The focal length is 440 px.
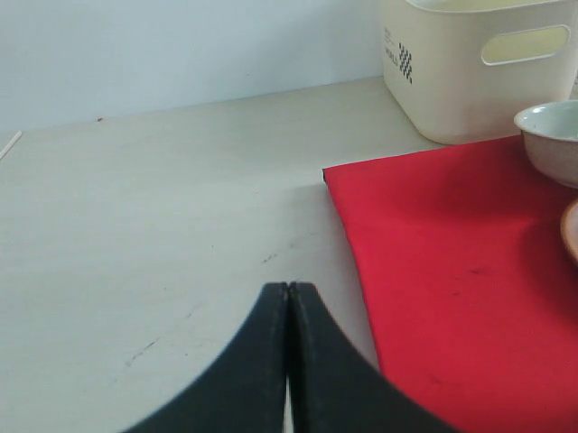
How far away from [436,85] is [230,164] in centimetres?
23.6

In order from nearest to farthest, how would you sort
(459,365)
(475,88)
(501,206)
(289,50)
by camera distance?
(459,365)
(501,206)
(475,88)
(289,50)

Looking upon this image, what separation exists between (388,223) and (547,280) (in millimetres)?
117

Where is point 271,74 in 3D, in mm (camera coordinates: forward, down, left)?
(640, -176, 23)

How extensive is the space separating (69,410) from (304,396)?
0.279 metres

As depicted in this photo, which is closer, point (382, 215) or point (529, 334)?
point (529, 334)

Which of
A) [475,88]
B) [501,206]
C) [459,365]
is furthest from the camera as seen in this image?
[475,88]

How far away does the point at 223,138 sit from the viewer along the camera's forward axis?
565 millimetres

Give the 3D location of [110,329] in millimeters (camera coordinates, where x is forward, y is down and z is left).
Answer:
(337, 100, 133)

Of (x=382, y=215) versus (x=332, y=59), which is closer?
(x=382, y=215)

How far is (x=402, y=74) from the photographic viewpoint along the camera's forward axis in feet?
1.730

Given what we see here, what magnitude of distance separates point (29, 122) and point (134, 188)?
0.286m

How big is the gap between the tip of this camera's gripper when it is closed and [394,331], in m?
0.183

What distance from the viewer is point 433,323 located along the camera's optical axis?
28.5 cm

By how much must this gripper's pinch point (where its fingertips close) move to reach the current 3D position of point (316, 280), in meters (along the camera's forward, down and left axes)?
(0.227, 0.034, -0.021)

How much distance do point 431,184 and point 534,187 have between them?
0.268 ft

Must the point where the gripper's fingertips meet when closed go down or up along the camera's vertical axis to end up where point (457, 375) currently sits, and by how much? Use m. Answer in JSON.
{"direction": "down", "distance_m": 0.070}

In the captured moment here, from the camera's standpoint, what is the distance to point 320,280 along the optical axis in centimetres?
34.6

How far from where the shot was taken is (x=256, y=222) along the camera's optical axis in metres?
0.417

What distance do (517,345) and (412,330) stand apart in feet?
0.196

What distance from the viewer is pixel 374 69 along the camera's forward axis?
2.120 feet

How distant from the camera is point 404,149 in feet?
1.596

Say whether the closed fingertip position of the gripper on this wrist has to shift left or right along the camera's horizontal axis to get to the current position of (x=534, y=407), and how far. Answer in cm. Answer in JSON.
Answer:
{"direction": "right", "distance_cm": 12.8}

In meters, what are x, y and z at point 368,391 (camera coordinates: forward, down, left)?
(0.069, 0.030, -0.012)

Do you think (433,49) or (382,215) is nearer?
(382,215)

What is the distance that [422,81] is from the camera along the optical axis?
468 mm

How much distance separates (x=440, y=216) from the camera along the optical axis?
36.7cm
